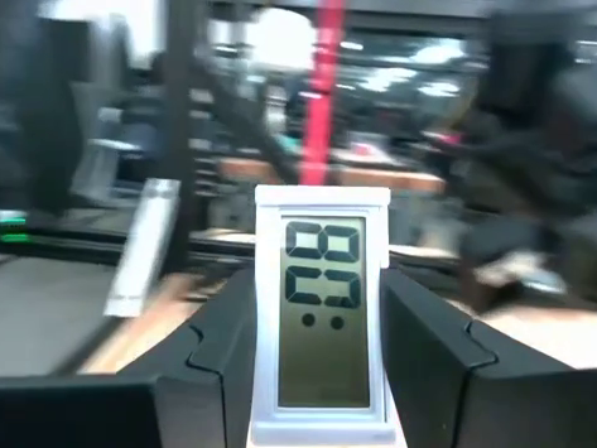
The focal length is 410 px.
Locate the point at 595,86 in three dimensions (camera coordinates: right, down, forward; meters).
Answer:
(0.147, -0.068, 0.206)

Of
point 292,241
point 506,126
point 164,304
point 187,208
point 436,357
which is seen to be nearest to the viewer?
point 436,357

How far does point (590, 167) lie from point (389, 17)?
14.066ft

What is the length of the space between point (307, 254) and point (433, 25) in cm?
446.8

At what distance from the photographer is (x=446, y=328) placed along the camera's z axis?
7.2 centimetres

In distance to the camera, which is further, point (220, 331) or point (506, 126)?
point (506, 126)

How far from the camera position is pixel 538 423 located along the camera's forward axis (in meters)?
0.047

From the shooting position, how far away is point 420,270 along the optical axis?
480mm

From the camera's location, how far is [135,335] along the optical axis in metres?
0.334

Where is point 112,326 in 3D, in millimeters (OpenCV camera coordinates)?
(-158, 87, 344)

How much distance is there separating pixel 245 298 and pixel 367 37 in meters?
4.317

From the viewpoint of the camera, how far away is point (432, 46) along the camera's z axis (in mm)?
3796

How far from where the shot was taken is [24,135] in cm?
50.9

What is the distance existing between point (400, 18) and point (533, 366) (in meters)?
4.483

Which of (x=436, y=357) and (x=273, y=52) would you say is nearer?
(x=436, y=357)

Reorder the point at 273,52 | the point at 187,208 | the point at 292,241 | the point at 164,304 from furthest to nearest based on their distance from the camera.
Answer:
the point at 273,52 → the point at 187,208 → the point at 164,304 → the point at 292,241

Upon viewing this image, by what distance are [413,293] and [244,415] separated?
0.141 feet

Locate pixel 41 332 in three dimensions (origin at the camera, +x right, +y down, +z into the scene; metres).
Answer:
(-0.208, 0.088, 0.325)

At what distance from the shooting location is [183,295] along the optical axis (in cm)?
40.1

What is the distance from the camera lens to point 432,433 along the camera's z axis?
7.3cm

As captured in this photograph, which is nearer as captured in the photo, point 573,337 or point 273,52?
point 573,337

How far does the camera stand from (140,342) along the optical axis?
32.4 centimetres

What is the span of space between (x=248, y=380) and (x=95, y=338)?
0.952 feet
